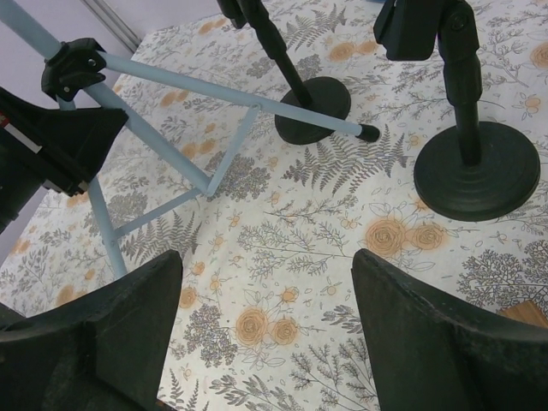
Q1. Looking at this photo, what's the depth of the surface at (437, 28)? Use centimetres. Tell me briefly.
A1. From the lens, the surface at (437, 28) is about 23.7 centimetres away.

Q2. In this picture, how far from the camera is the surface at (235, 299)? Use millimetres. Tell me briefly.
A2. From the lens, the surface at (235, 299) is about 431 millimetres away.

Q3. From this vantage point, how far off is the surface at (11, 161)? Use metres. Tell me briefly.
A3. The camera sees the surface at (11, 161) at a depth of 0.275 metres.

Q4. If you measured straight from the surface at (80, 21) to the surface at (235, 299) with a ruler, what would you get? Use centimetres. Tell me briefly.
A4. The distance from the surface at (80, 21) to the surface at (235, 299) is 81.5 centimetres.

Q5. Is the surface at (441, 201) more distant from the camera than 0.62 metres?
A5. No

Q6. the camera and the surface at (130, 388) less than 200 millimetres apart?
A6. Yes

